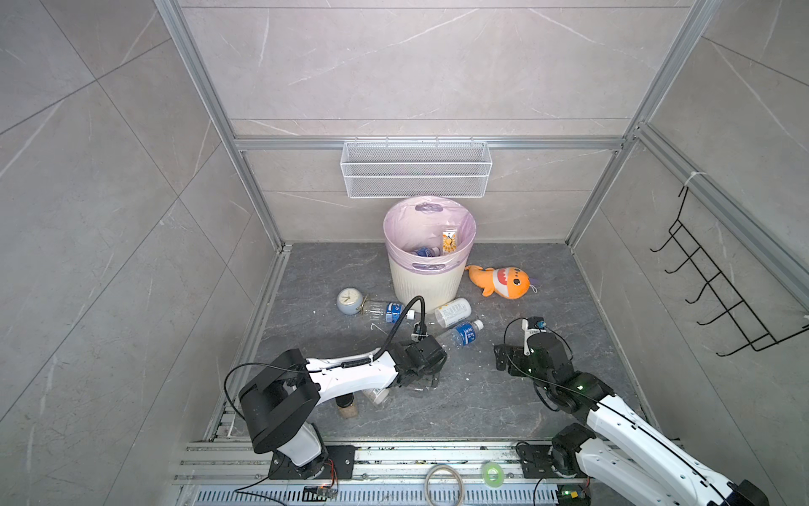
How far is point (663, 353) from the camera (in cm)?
83.8
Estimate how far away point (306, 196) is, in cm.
108.8
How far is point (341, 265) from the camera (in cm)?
116.3
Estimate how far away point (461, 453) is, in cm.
77.0
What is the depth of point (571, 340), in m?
0.964
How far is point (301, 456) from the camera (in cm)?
60.5
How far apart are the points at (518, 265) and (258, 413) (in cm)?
97.9
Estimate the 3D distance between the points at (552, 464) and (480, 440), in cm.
17.3
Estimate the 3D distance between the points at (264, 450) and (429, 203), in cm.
74.3
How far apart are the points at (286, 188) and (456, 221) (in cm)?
60.5
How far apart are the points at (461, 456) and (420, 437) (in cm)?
11.0
